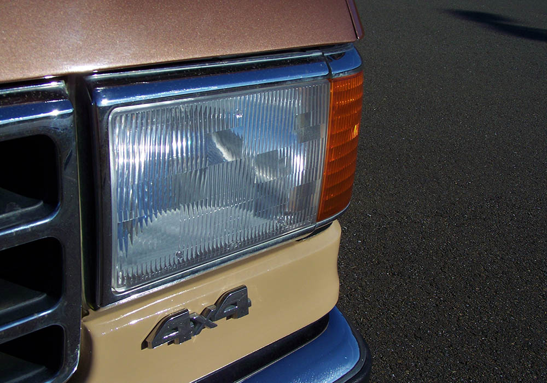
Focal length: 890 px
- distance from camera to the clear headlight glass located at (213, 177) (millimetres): 894
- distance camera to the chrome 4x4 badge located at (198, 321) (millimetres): 939
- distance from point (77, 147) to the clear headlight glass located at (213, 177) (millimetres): 148
